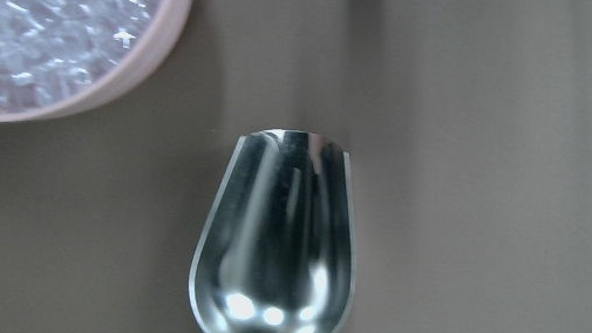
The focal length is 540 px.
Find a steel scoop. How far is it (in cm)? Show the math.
Pixel: (270, 281)
Endpoints: (190, 301), (349, 301)
Apparent size = 349 - 190 = 159 px
True size ~ 9.5 cm
Depth = focal length * true size / apparent size = 540 * 9.5 / 159 = 32.3 cm
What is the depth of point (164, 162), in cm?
36.9
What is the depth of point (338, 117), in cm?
36.6
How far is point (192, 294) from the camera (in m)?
0.324
